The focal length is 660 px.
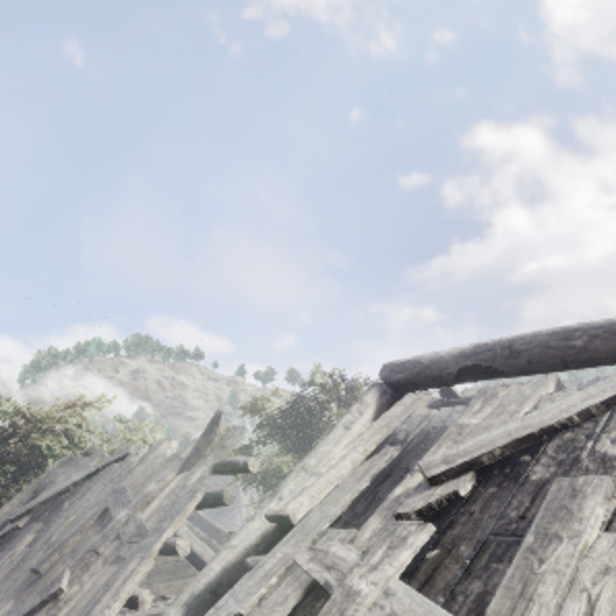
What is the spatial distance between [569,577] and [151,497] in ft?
24.9

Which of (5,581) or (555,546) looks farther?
(5,581)

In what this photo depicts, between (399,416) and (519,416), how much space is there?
66.1 inches

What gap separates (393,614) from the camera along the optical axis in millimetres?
4266

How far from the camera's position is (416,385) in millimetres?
8626

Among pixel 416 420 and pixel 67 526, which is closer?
pixel 416 420

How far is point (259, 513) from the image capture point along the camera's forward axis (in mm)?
7323

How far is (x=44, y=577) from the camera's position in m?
10.2

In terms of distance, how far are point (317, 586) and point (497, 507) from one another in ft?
4.65

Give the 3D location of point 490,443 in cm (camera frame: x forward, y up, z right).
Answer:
(555, -106, 147)

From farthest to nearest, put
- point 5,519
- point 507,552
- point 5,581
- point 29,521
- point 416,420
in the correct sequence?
1. point 5,519
2. point 29,521
3. point 5,581
4. point 416,420
5. point 507,552

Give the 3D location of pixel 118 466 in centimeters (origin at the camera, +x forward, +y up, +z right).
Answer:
(1269, -285, -350)

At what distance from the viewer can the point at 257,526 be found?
23.5 feet

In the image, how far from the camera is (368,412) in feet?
28.1

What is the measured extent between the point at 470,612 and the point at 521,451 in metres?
1.75

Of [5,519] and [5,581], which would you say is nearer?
[5,581]

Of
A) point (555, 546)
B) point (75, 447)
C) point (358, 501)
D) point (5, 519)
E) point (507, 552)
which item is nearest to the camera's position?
point (555, 546)

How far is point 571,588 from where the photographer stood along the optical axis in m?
3.79

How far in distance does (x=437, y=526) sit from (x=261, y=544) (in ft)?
8.26

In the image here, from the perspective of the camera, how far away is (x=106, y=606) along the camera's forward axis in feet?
26.7

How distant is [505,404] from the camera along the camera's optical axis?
646 cm

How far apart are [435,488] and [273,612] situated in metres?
1.49

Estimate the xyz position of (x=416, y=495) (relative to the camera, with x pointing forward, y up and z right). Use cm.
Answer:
(542, -142, 84)
